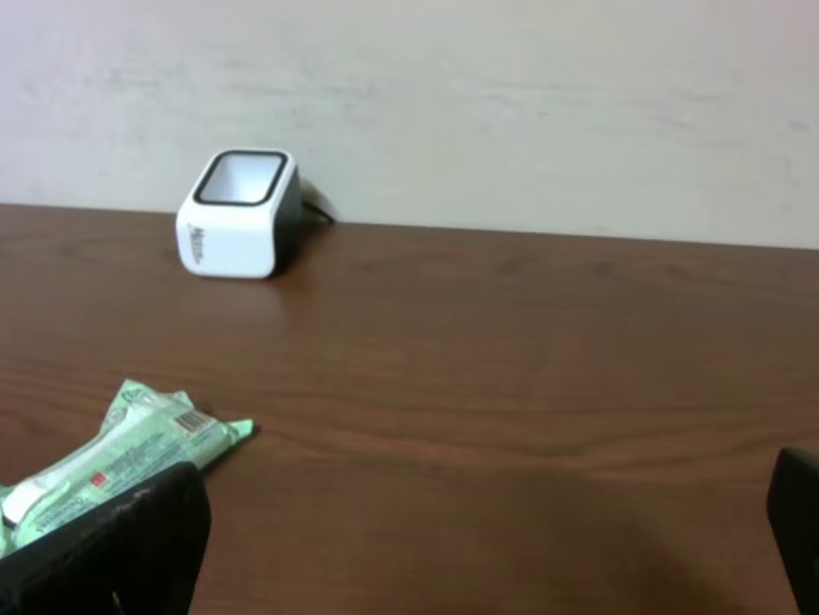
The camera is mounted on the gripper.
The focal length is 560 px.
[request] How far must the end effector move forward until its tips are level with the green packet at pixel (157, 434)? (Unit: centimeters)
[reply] approximately 16.5 cm
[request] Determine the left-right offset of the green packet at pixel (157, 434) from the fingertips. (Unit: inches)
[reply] 6.7 in to the left
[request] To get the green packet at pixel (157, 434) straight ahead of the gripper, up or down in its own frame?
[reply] down
